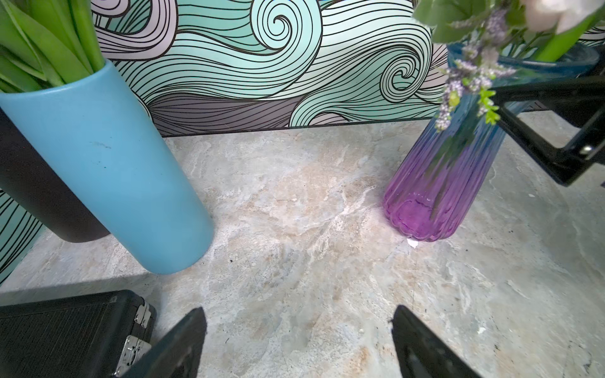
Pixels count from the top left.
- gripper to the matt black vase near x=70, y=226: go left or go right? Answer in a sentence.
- With the gripper as reference, the matt black vase near x=70, y=226 sits to the left.
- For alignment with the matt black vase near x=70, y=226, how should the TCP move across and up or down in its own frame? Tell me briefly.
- Go 314 mm left and 81 mm down.
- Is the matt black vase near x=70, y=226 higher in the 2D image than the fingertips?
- Yes.
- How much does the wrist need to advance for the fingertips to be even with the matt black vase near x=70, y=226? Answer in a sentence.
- Along the tool axis, the matt black vase near x=70, y=226 sits beyond the tool tip by 178 mm.
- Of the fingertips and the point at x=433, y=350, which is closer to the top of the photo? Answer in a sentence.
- The fingertips are closer to the top edge than the point at x=433, y=350.
